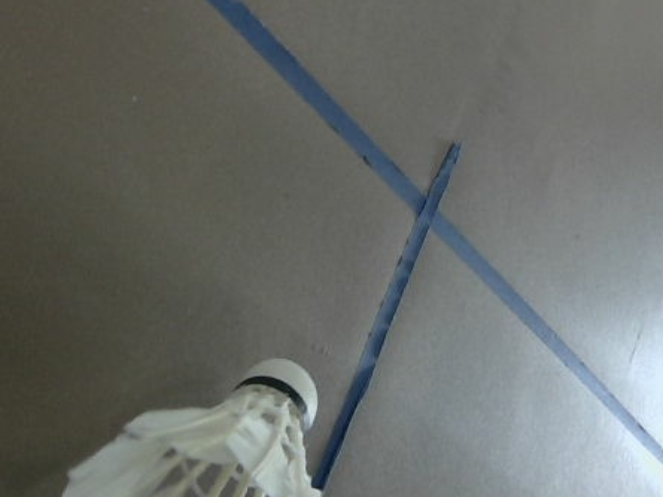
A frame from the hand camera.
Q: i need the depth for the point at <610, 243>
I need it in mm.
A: 465 mm.
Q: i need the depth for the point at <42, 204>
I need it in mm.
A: 194 mm.
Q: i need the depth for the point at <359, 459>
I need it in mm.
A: 298 mm.
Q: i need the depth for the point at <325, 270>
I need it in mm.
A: 278 mm.
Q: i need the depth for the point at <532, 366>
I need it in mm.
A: 399 mm.
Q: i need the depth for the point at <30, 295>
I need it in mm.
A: 192 mm.
